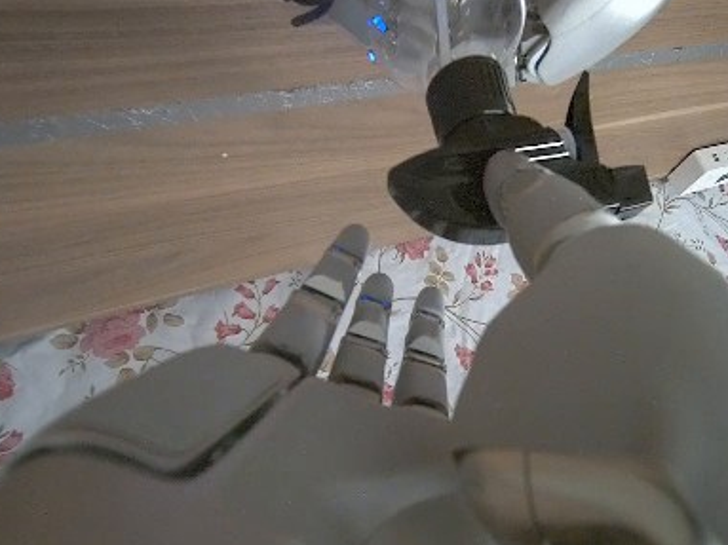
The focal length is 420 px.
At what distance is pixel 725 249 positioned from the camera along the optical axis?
67.5 cm

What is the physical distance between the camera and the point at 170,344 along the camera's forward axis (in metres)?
0.57

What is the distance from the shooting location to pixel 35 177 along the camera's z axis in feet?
1.22

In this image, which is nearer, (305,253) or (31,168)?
(31,168)

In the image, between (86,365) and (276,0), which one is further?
(86,365)

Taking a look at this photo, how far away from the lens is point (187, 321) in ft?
1.90

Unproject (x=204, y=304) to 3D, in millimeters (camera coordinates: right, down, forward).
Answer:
(-188, 40, 585)

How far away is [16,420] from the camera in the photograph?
0.53 metres

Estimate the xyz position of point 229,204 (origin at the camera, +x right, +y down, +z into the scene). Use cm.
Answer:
(-12.0, -5.8, 45.1)

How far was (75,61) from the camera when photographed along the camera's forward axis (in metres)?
0.31

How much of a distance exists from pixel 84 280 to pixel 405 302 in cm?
34.3

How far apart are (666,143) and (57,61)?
71.4cm

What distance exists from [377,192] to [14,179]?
0.29 metres

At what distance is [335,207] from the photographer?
0.50m

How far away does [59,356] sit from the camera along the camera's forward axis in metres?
0.56

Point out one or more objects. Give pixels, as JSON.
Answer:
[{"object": "black cap", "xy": [487, 145]}]

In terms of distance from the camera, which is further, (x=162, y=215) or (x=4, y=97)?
(x=162, y=215)
